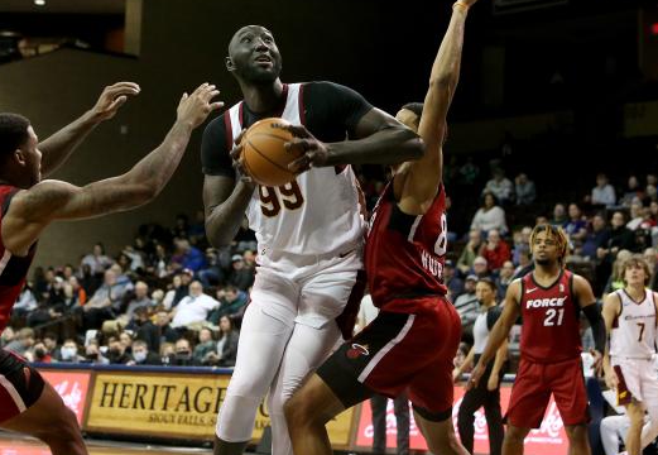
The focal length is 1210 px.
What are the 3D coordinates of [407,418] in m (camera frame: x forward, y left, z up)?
(12.58, -0.81, -1.98)

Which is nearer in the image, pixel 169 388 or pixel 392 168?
pixel 392 168

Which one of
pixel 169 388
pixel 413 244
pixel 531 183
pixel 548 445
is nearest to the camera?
pixel 413 244

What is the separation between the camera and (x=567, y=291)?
29.8ft

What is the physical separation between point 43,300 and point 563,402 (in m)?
16.2

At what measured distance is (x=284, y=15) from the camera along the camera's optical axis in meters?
28.9

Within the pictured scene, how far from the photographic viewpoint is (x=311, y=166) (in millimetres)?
4685

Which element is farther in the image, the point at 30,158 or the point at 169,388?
the point at 169,388

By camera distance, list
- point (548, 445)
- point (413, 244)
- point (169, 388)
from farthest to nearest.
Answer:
point (169, 388)
point (548, 445)
point (413, 244)

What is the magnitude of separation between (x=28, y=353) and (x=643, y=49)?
16662 millimetres

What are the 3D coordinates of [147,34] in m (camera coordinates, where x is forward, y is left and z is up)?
(26.89, 4.04, 4.28)

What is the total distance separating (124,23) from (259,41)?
26.2 metres

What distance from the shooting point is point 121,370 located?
53.6ft

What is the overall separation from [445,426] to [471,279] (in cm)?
1028

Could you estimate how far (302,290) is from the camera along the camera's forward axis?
5.47 metres

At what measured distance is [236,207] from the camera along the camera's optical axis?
512 centimetres

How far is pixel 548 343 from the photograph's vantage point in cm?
904

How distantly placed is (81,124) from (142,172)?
1231 millimetres

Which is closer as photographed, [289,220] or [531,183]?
[289,220]

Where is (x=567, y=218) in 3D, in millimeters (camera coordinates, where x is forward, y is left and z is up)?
(19678, -3854, 153)

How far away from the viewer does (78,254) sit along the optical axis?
26.4 meters

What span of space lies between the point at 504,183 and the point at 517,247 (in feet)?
15.5

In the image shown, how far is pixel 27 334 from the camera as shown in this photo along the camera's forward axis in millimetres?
19589
